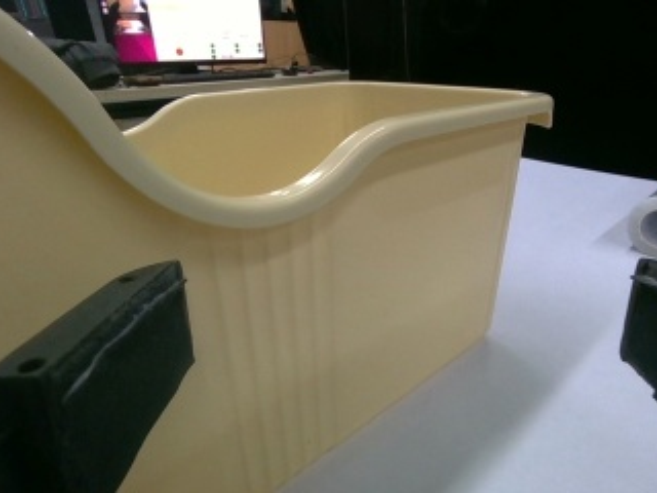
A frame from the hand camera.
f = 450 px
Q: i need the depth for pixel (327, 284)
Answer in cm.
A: 17.6
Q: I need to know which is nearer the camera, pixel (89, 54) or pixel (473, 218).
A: pixel (473, 218)
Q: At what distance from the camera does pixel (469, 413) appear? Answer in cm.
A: 23.2
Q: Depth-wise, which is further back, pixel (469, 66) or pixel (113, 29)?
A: pixel (113, 29)
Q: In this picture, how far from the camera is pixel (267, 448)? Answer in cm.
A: 18.5
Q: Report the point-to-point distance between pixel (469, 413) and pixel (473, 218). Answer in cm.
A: 10.4
